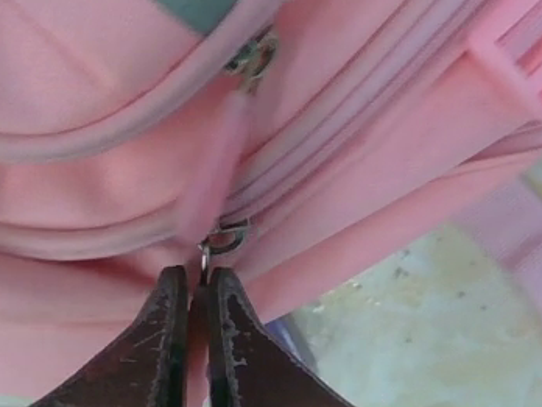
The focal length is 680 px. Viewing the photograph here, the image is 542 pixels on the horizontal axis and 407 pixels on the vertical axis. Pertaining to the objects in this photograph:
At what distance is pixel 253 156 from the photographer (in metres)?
0.14

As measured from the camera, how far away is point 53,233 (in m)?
0.14

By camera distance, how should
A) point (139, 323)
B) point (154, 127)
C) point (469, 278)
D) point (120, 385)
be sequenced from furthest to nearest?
point (469, 278) > point (154, 127) > point (139, 323) > point (120, 385)

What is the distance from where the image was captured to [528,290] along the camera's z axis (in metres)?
0.26

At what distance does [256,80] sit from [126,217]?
0.04 metres

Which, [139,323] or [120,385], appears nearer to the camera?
[120,385]

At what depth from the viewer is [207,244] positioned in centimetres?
14.4

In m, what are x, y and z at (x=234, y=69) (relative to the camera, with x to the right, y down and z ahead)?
(-0.007, -0.025, 0.124)

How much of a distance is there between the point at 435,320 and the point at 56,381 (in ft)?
0.48

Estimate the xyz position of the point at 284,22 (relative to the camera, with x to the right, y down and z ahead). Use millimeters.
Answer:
(2, -35, 130)

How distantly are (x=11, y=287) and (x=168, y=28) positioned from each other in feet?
0.22

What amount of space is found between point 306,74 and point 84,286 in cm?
6.7

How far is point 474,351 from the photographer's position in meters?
0.26

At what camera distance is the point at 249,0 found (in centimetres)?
11.6

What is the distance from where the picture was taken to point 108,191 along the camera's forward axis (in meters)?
0.14

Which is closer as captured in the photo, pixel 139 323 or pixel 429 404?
pixel 139 323

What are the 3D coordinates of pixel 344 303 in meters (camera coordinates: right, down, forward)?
(0.027, 0.037, 0.254)

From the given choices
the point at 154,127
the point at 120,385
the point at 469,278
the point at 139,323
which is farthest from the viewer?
the point at 469,278

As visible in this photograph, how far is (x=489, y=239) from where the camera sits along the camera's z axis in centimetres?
25.0

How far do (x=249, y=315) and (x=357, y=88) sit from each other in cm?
5.1

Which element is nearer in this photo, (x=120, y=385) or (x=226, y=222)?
(x=120, y=385)

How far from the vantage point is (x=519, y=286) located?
25.5 centimetres

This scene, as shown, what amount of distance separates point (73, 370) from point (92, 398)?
0.09m
